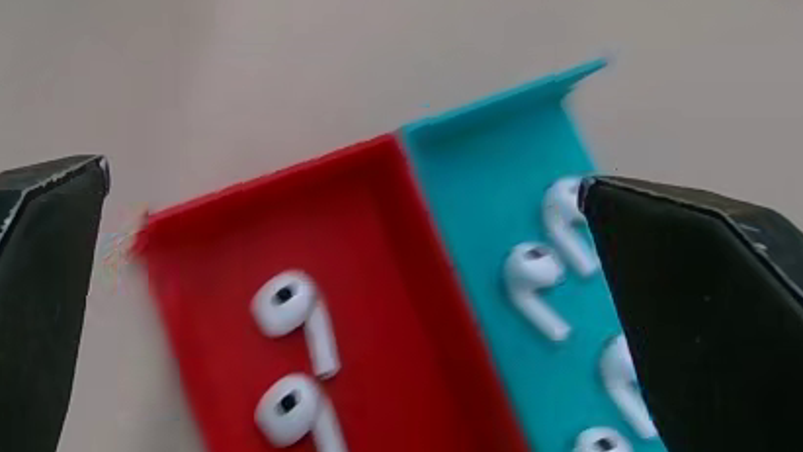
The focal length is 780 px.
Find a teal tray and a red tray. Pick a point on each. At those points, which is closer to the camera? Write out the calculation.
Teal tray: at (489, 157), depth ~ 22.3 cm
Red tray: at (415, 392), depth ~ 20.0 cm
Compare the depths: 20.0 < 22.3
Answer: red tray
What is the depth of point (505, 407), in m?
0.189
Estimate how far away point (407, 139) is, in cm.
20.9
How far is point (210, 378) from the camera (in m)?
0.191
